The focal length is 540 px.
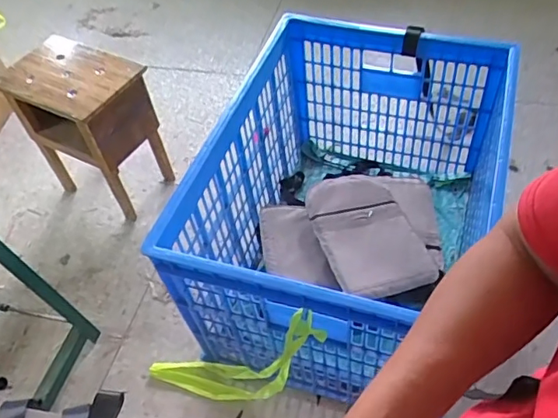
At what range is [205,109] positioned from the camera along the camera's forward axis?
1.997 meters

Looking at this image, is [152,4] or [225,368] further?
[152,4]

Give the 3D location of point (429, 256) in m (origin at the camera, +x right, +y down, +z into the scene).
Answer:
(0.405, 0.127, 1.419)

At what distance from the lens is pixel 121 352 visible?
1.467 metres

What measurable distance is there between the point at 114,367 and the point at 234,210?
1.737 ft

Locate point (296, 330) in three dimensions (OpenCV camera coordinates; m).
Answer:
(0.034, 0.235, 1.035)

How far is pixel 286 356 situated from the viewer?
1071 mm

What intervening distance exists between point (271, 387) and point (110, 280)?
605 mm

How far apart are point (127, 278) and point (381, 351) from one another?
0.840 m

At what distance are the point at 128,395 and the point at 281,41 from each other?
3.167 ft

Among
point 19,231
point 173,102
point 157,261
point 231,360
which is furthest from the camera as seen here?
point 173,102

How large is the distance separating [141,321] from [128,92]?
608 mm

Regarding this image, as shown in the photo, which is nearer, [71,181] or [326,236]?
[326,236]

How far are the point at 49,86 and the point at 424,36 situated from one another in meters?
0.975

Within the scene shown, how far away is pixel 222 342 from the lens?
1273 millimetres

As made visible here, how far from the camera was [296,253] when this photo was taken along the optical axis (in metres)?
1.392

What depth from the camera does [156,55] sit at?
86.10 inches

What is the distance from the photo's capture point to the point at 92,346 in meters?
1.425

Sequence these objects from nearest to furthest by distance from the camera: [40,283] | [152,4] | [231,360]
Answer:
[40,283]
[231,360]
[152,4]

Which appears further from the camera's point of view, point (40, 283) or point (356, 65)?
point (356, 65)

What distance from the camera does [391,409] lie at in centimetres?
30.2

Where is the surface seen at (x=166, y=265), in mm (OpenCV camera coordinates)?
(-214, 108, 1041)

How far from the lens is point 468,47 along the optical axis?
48.40 inches
